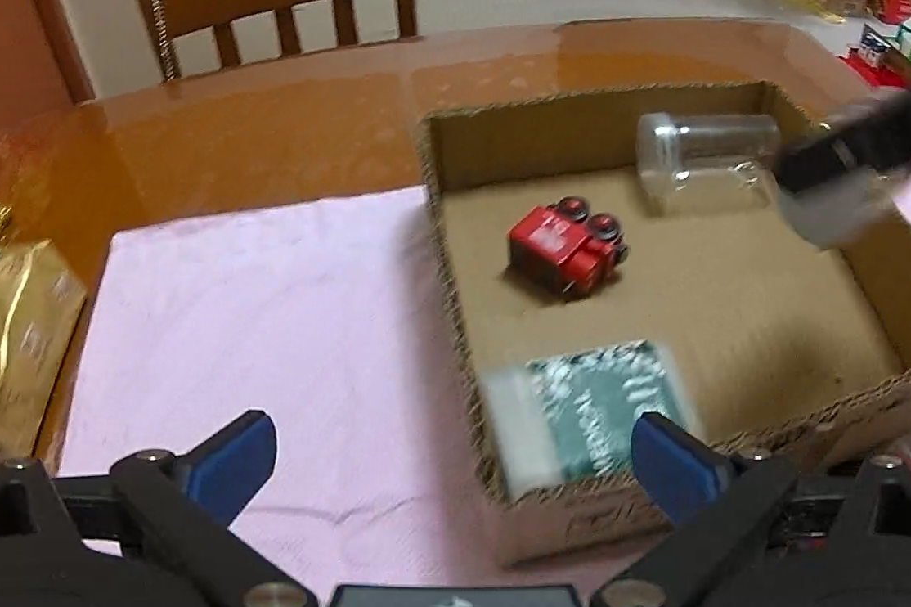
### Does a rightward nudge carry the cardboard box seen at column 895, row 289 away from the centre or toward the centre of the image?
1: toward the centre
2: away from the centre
2

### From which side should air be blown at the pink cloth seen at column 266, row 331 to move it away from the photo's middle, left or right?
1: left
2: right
2

